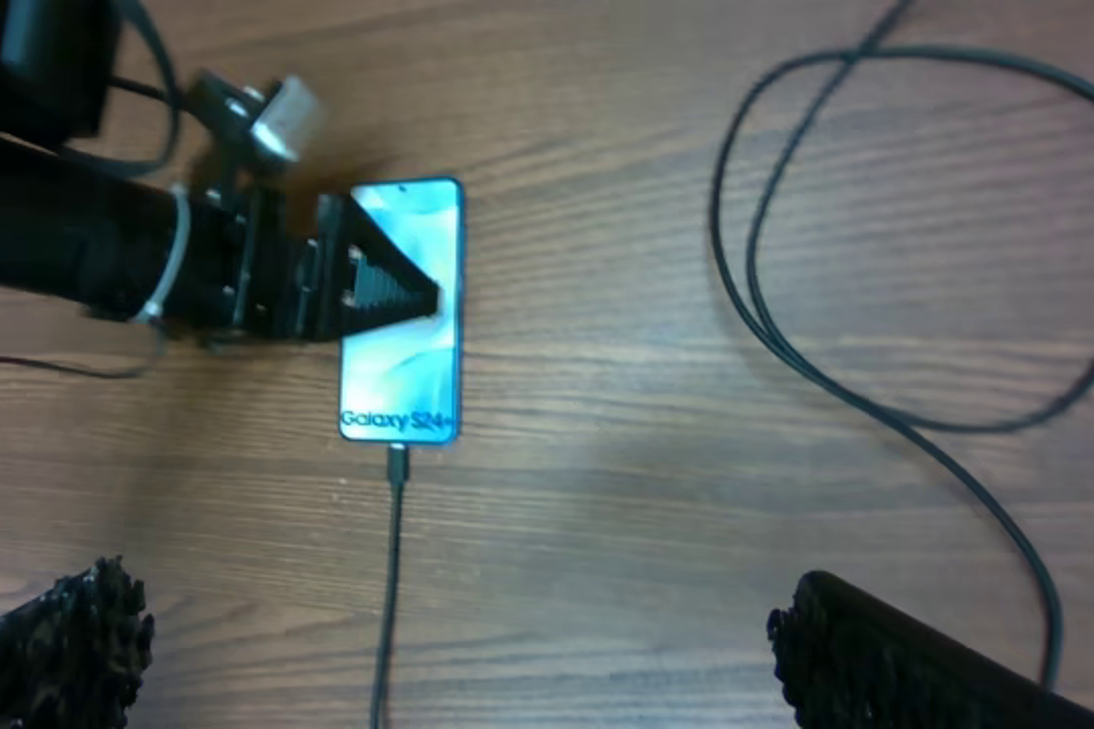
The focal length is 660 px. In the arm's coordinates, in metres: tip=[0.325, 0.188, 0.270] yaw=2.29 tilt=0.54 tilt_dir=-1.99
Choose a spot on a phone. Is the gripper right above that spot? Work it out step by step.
Phone: at (402, 361)
Going straight down, the gripper lands at: (597, 453)
Error right in the picture ≈ -0.114 m
Error up in the picture ≈ 0.052 m
Picture right, in the arm's axes = (cos(yaw), sin(yaw)) = (cos(2.29), sin(2.29)) = (-0.659, 0.752)
Picture up, in the arm's axes = (-sin(yaw), cos(yaw)) = (-0.752, -0.659)
Move = error right × picture right + error up × picture up = -0.114 × (-0.659, 0.752) + 0.052 × (-0.752, -0.659) = (0.036, -0.120) m
Target = tip + move = (0.325, 0.188) + (0.036, -0.120) = (0.361, 0.068) m
Length of the move = √(0.036² + (-0.120)²) = 0.125 m
Lined up (within 0.02 m)? 0.125 ≥ 0.02, so no
